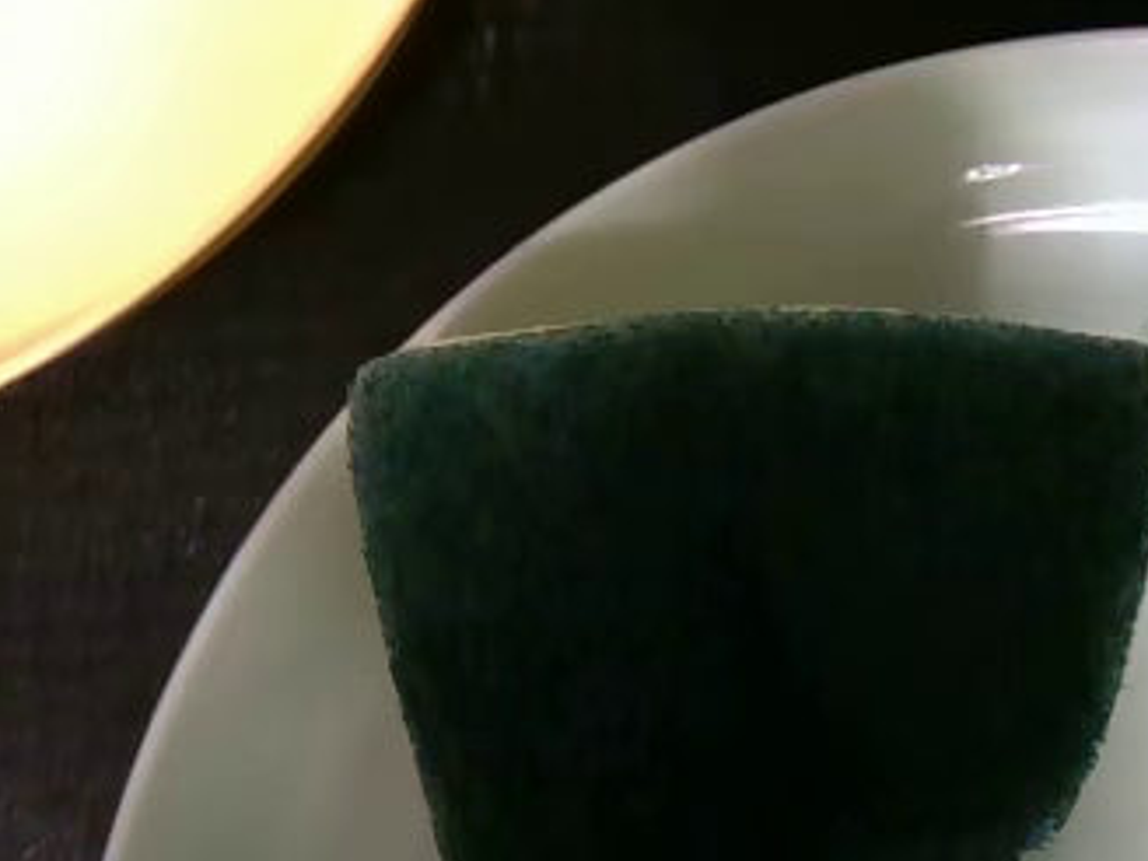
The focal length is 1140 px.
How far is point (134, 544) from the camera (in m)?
0.118
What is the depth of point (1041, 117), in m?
0.104
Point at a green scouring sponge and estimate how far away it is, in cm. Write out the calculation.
Location: (764, 533)
Opposite edges: (414, 738), (1097, 738)
Size in pixels = 1097 − 414 = 683 px
True size ≈ 4.8 cm
Distance = focal length × true size / size in pixels = 1140 × 4.8 / 683 = 8.0 cm
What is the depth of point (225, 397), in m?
0.118
